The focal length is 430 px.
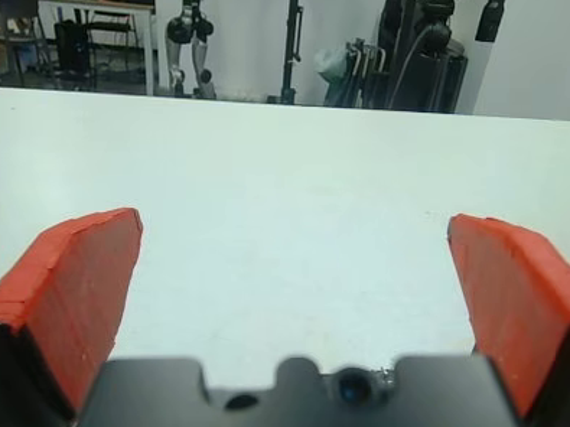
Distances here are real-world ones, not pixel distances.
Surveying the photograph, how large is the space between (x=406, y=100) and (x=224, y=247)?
59.73 inches

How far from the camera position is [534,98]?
2.659 m

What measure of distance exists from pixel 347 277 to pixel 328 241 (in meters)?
0.052

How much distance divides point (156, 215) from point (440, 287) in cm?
21.5

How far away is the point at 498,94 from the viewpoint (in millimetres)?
2652

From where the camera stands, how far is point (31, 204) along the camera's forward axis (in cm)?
33.6

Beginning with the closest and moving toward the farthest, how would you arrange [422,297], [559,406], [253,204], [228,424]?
[228,424]
[559,406]
[422,297]
[253,204]

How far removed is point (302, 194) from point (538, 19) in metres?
2.730

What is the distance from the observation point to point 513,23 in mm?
2515

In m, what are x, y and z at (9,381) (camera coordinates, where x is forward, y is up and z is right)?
(0.074, -0.029, -0.048)

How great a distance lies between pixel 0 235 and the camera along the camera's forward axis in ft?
0.948

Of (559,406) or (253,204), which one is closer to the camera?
(559,406)

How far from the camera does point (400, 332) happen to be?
0.225m

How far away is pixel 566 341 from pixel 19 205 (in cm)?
35.9

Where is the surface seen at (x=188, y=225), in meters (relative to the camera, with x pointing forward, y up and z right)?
(0.326, -0.010, -0.072)

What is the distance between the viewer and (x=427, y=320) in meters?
0.238

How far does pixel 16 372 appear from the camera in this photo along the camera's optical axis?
7.6 centimetres

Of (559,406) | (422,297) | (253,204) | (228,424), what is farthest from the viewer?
(253,204)

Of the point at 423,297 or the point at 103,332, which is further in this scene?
the point at 423,297

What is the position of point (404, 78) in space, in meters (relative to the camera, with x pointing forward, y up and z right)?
(1.616, 0.482, 0.433)

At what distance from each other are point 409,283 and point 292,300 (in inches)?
3.19

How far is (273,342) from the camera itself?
0.210 meters

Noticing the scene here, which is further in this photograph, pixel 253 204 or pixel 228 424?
pixel 253 204
